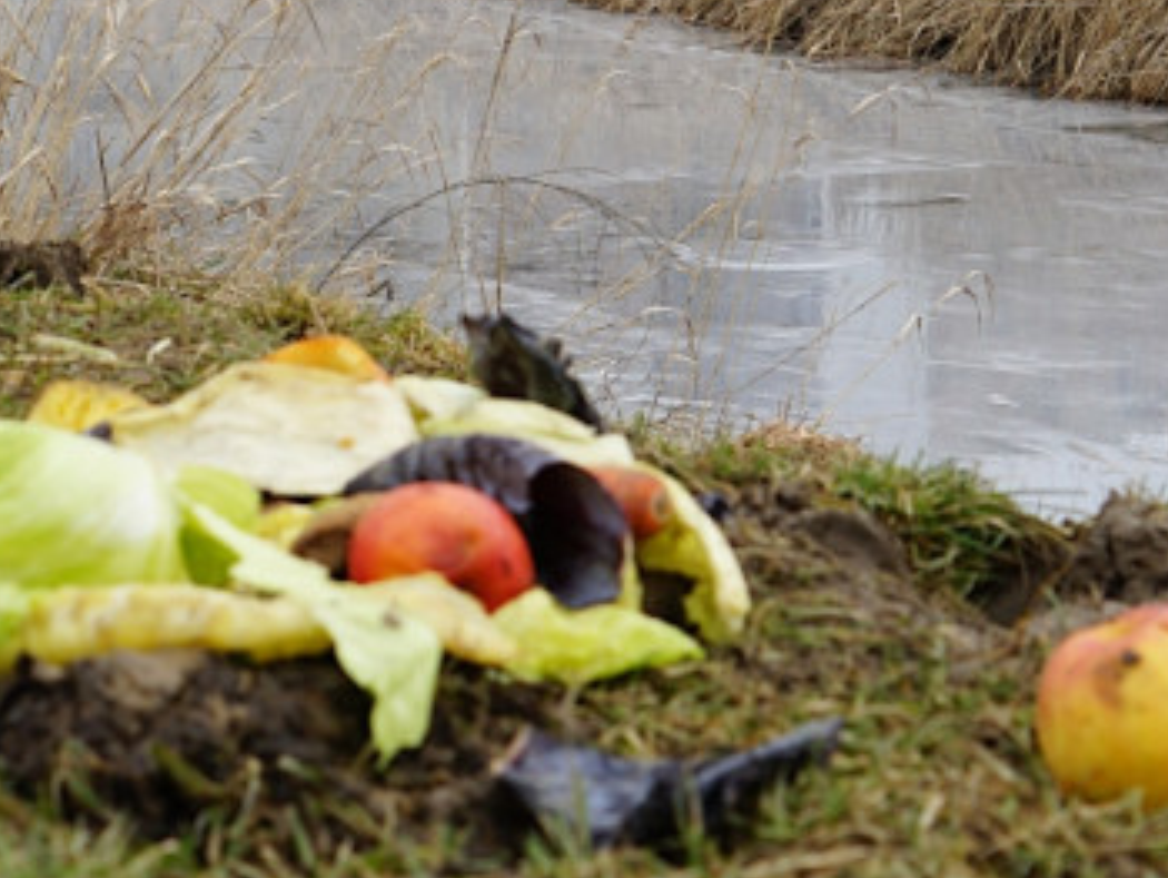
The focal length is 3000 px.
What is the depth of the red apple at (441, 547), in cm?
225.8
